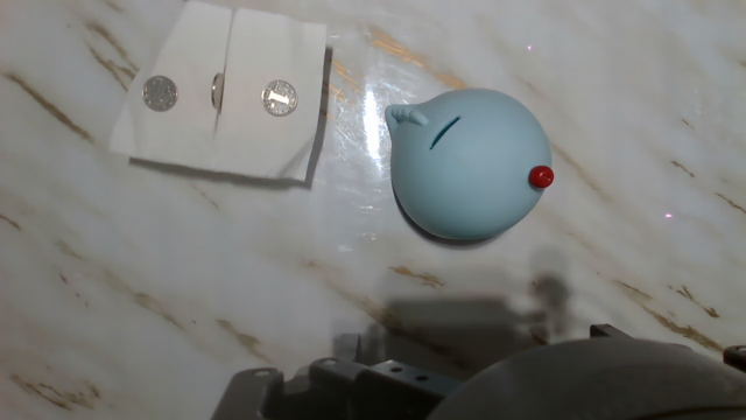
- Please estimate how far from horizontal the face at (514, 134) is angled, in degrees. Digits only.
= 25
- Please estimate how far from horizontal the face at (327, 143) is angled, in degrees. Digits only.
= 0
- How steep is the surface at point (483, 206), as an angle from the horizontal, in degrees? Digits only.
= 31
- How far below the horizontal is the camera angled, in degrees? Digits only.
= 88
